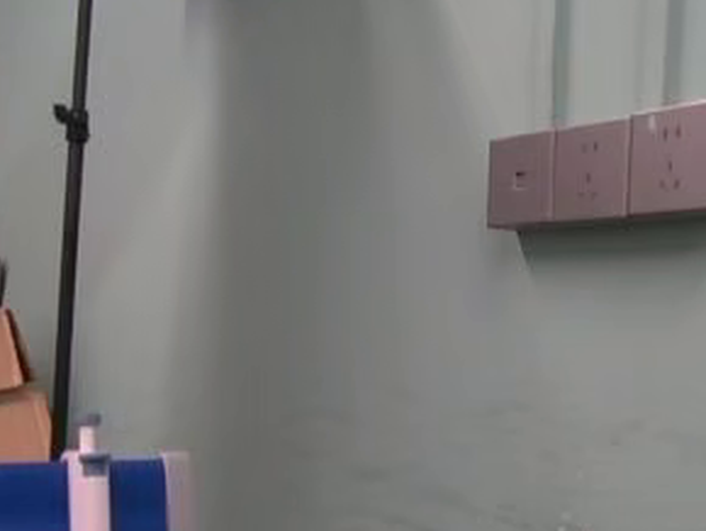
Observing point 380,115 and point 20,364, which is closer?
point 380,115

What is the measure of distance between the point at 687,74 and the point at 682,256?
0.508 feet

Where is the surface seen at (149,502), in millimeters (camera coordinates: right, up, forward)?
(-148, -175, 708)

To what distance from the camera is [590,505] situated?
0.845 meters

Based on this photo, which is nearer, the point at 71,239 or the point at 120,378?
the point at 71,239

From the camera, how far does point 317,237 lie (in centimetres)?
125.6

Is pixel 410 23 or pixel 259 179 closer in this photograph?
pixel 410 23

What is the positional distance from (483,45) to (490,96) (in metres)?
0.059

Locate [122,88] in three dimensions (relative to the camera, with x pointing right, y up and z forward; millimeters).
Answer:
(-417, 320, 1838)

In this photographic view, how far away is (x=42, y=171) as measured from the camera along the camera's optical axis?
223.0 cm

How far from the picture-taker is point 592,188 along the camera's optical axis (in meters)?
0.827

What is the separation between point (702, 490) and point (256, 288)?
77.2cm

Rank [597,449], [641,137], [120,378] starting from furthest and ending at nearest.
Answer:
[120,378] → [597,449] → [641,137]

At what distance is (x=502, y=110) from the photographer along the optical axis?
987 mm

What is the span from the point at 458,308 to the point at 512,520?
23.0 centimetres

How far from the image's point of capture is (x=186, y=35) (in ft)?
5.356

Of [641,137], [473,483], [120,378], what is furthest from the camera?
[120,378]

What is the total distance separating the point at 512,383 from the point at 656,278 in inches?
7.86

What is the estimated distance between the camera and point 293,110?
133.2 cm

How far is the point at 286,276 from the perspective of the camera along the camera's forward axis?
1313 millimetres

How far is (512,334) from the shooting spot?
94.9 cm

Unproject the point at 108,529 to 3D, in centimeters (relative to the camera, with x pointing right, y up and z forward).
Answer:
(-16.6, -18.1, 66.1)

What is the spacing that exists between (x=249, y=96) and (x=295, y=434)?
1.645ft
